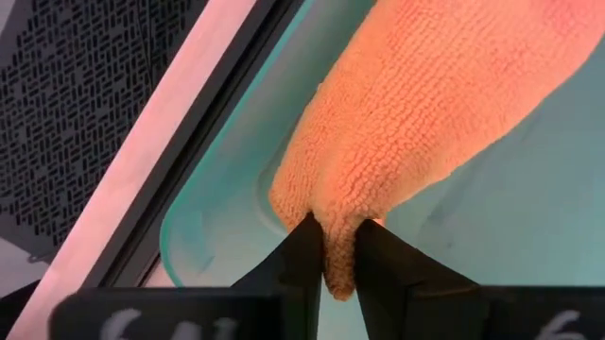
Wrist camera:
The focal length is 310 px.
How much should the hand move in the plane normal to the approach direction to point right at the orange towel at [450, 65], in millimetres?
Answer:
You'd move 38 millimetres right and 54 millimetres up.
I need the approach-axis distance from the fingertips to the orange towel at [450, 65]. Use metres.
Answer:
Around 0.010 metres to go.
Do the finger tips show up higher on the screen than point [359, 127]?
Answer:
No.
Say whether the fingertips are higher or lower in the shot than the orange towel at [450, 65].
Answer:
The fingertips are lower in the shot.
